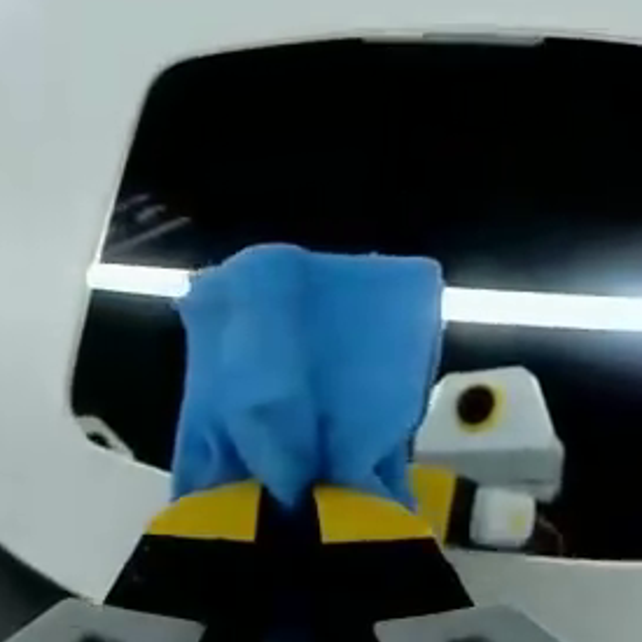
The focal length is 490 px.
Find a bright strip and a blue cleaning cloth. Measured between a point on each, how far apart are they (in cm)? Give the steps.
Bright strip: pixel (465, 306), depth ≈ 12.8 cm
Blue cleaning cloth: pixel (311, 365), depth ≈ 11.1 cm
Offset across the image ≈ 4.6 cm
Depth offset = 12.8 − 11.1 = 1.7 cm
Total distance = √(offset across the image² + depth offset²) = √(4.6² + 1.7²) = 4.9 cm
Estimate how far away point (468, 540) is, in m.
0.109
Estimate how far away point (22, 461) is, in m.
0.185
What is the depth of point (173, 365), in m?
0.161
